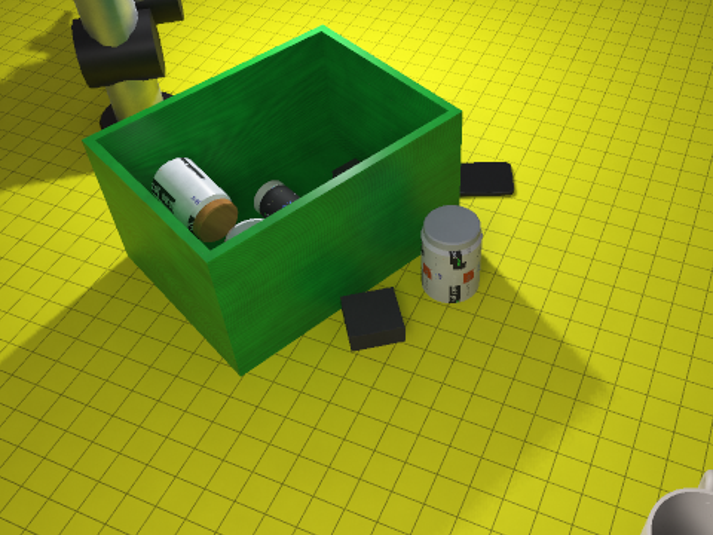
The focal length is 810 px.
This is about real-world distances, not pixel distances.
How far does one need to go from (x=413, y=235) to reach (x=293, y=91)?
30.2cm

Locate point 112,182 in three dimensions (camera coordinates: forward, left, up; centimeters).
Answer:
(106.7, 31.4, 11.0)

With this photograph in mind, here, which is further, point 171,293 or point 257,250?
point 171,293

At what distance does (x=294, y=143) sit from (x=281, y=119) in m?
0.059

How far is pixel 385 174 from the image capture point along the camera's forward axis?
3.403 feet

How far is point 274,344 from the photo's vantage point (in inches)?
42.60

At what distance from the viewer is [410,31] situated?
1.614 m

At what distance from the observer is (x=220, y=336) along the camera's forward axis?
3.426ft

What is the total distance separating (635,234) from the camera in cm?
120.1

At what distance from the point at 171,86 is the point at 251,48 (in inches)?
7.19

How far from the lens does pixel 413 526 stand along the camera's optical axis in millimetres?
916

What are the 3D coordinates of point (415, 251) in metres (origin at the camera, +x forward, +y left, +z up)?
(1.187, -0.086, 0.023)

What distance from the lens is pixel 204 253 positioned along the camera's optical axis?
923 mm

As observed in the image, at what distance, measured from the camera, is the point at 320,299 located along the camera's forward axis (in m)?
1.095

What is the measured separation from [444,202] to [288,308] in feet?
0.921
